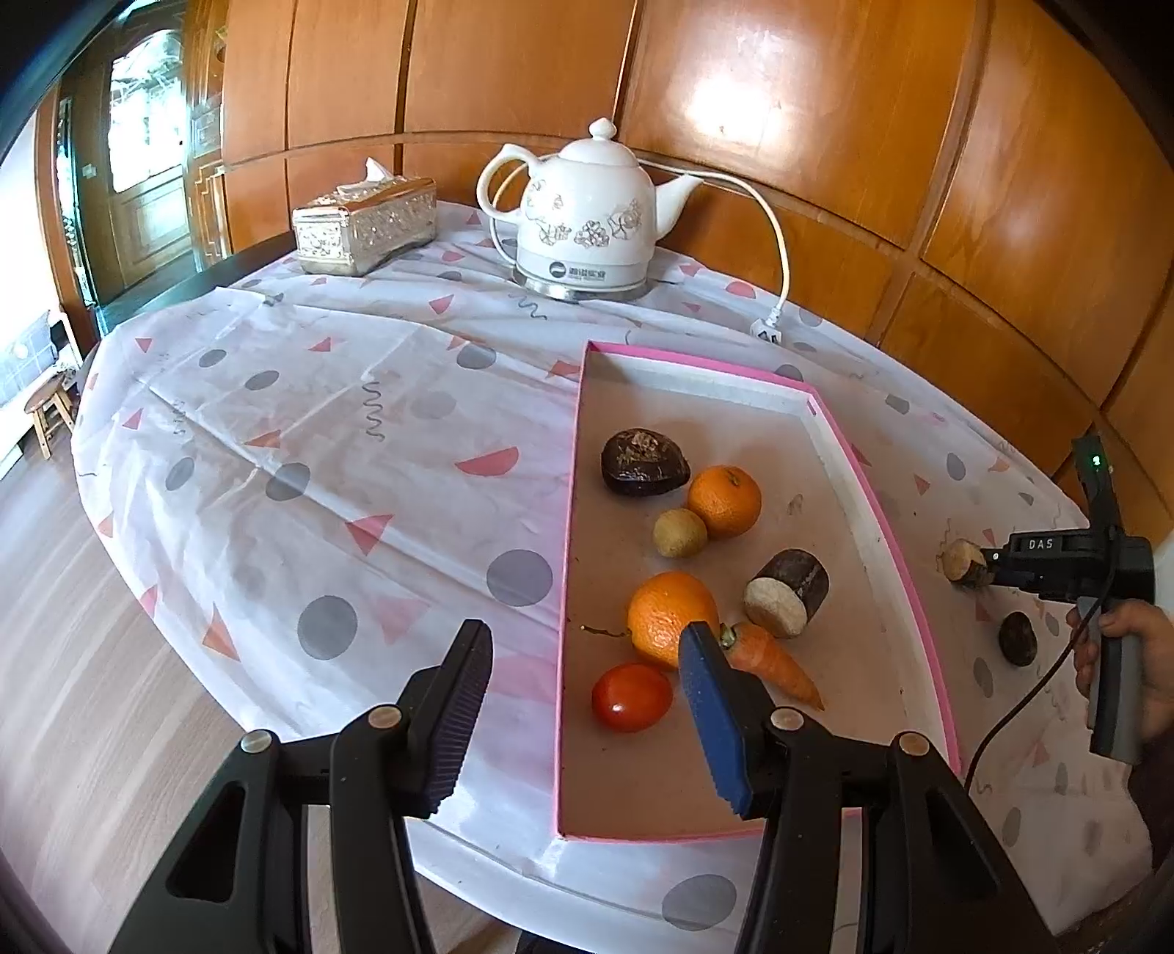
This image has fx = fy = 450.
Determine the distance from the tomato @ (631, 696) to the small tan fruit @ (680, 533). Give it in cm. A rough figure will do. 9 cm.
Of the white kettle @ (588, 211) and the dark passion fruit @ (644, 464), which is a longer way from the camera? The white kettle.
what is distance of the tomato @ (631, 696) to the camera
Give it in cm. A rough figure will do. 15 cm.
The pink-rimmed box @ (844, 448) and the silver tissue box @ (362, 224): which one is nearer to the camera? The pink-rimmed box.
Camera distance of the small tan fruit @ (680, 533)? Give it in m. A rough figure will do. 0.21 m.
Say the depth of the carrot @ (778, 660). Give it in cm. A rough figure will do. 18 cm.
